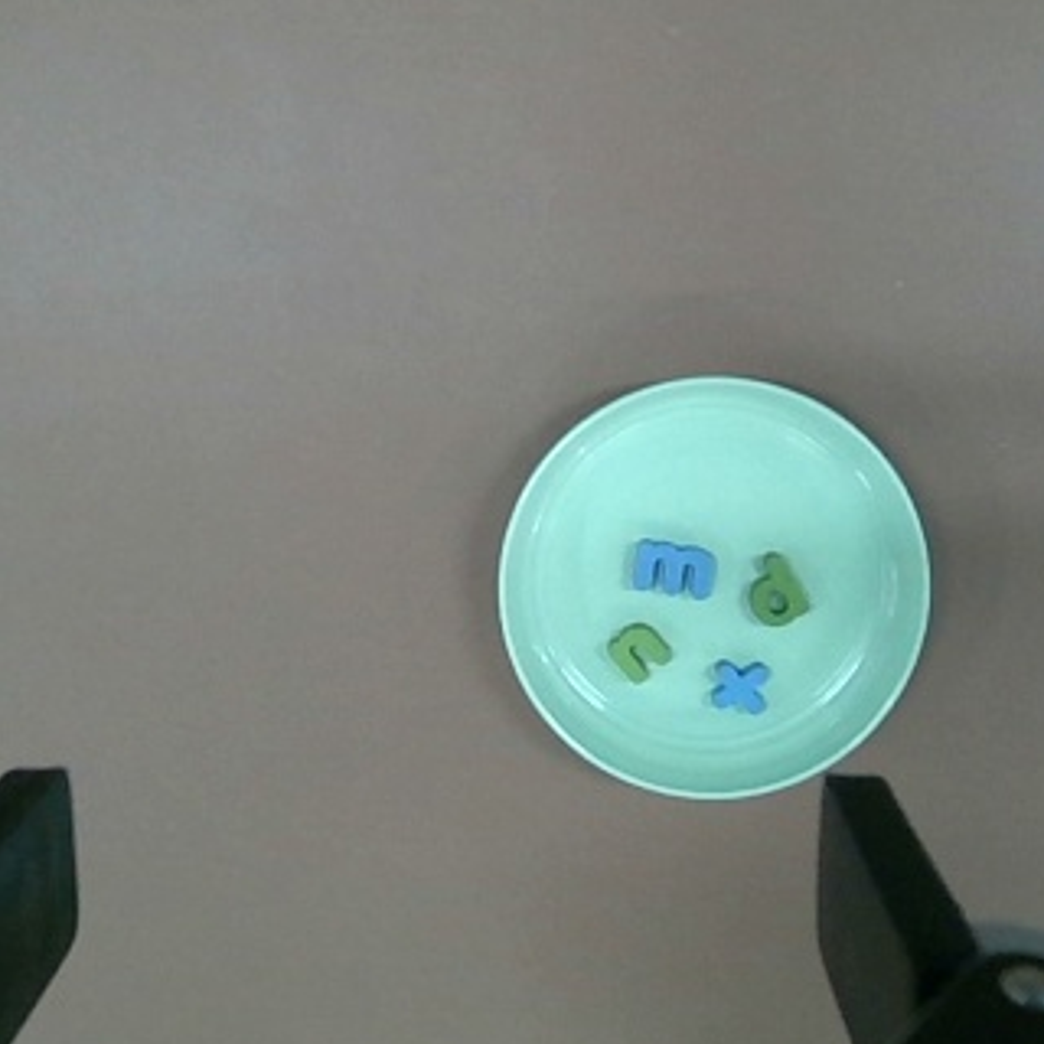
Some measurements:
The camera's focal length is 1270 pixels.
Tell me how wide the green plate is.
199 millimetres.

